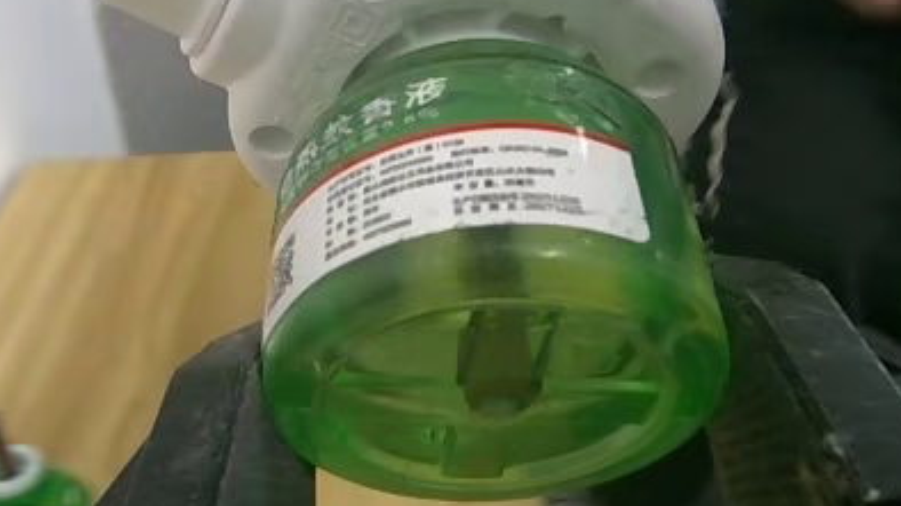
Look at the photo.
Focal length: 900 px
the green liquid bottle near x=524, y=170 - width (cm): 4
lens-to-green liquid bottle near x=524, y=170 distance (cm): 7
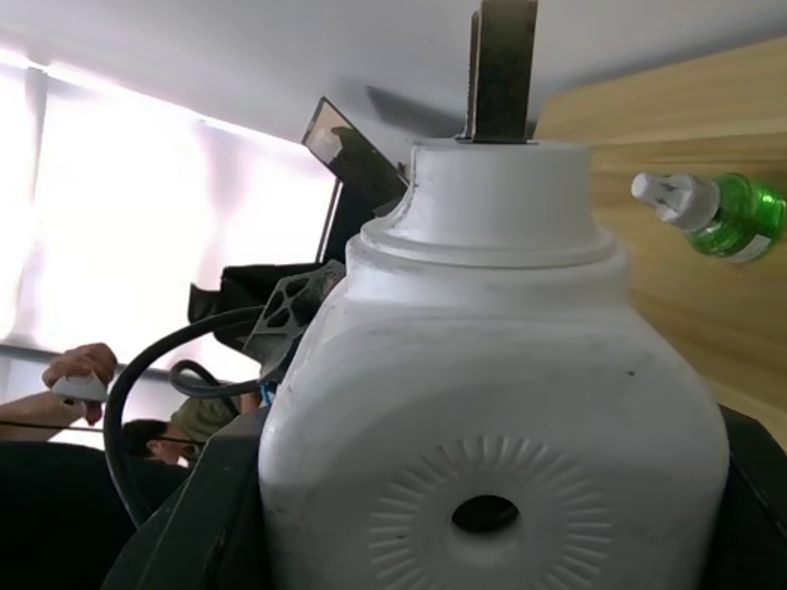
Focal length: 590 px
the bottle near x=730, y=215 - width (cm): 4
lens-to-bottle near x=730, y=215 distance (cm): 30
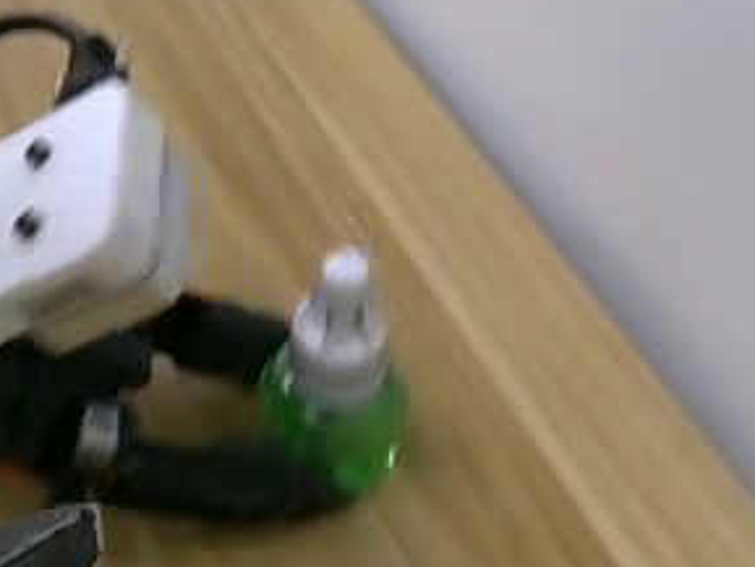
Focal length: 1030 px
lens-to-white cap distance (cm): 29
